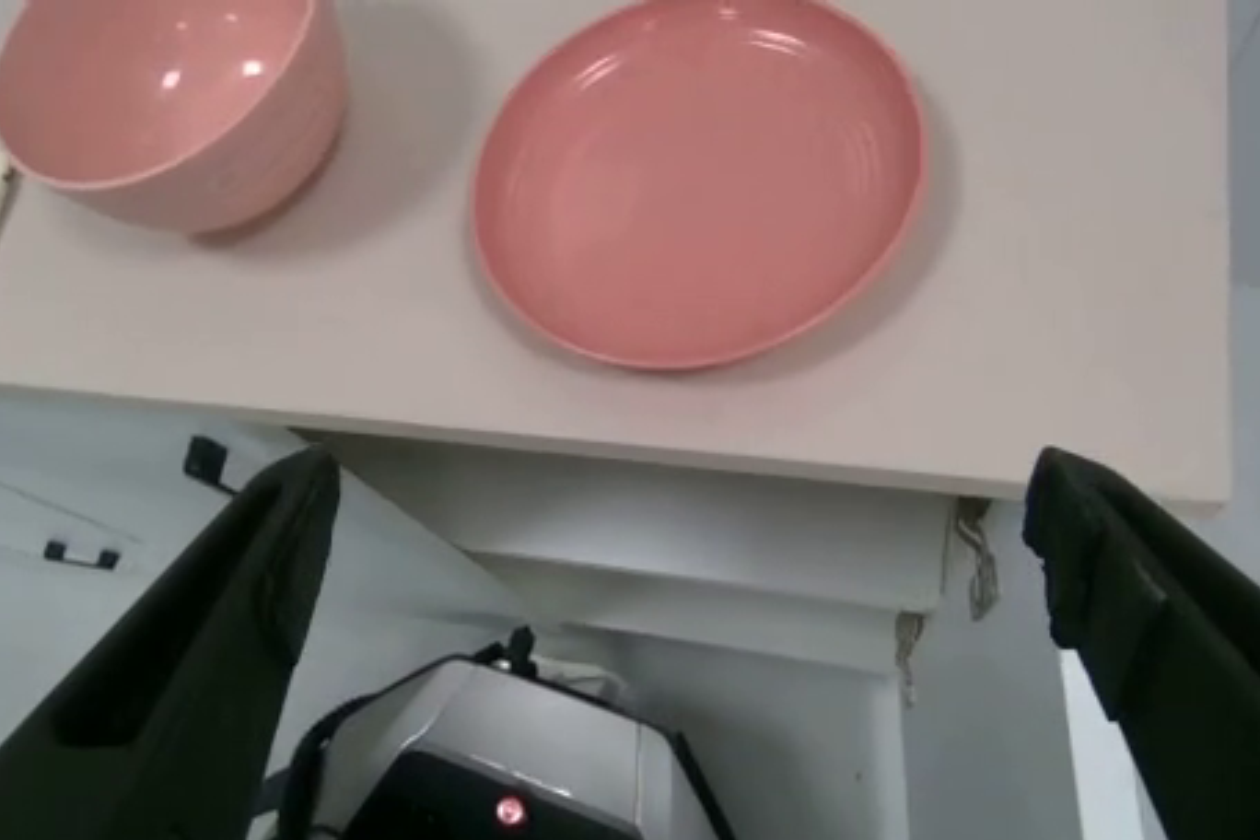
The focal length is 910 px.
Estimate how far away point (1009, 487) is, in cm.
29.7
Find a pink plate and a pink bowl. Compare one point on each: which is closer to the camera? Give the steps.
Pink plate: at (700, 169), depth ≈ 36.0 cm
Pink bowl: at (167, 98), depth ≈ 41.2 cm
Depths: 36.0 < 41.2
Answer: pink plate
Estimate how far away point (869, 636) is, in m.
0.886
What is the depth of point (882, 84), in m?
0.330
